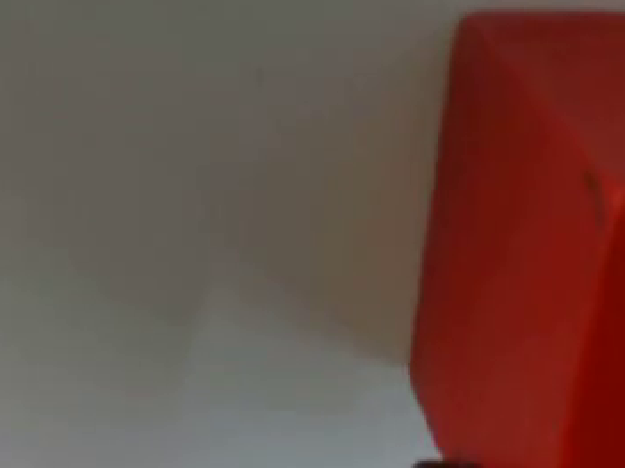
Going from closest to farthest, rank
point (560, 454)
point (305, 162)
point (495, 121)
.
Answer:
1. point (560, 454)
2. point (495, 121)
3. point (305, 162)

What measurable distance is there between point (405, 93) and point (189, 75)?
2.7cm

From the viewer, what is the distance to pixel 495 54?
4.61 inches

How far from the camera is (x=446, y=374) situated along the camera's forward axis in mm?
131

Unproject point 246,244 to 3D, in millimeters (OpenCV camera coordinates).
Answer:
(-9, 1, 140)

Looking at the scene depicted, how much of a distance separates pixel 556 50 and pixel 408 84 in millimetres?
21

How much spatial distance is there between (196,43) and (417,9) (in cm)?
2.6

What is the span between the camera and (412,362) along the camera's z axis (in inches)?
5.88

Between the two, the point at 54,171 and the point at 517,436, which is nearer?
the point at 517,436

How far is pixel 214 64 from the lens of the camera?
12.9 centimetres

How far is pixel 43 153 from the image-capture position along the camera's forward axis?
0.429ft

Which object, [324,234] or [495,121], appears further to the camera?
[324,234]

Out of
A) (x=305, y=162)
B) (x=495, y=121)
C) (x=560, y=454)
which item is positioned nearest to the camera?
(x=560, y=454)

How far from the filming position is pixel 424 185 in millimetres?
140

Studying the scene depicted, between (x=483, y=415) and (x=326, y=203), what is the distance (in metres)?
0.037

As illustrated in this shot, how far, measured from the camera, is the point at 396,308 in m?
0.147

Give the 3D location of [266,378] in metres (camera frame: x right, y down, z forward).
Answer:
(-0.006, 0.020, 0.149)

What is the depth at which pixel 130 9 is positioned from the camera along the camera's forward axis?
0.124 meters

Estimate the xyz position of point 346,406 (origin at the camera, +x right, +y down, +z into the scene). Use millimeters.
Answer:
(5, 25, 153)

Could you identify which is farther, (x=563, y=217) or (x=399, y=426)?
(x=399, y=426)

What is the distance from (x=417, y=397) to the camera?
0.145 metres

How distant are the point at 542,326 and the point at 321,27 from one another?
4.8 centimetres

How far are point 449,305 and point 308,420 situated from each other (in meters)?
0.034
